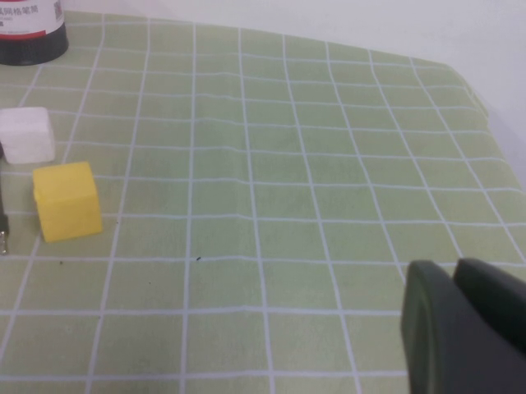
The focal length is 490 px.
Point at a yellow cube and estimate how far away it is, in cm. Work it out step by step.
Position in the image: (64, 190)
Endpoints: (59, 165), (74, 237)
Apparent size = sqrt((74 - 59)^2 + (237 - 165)^2) = 74 px
Physical size: about 4.8 cm
Depth = focal length * physical size / apparent size = 490 * 4.8 / 74 = 31.8 cm
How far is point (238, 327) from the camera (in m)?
0.296
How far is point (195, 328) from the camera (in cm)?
29.2
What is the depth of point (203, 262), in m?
0.329
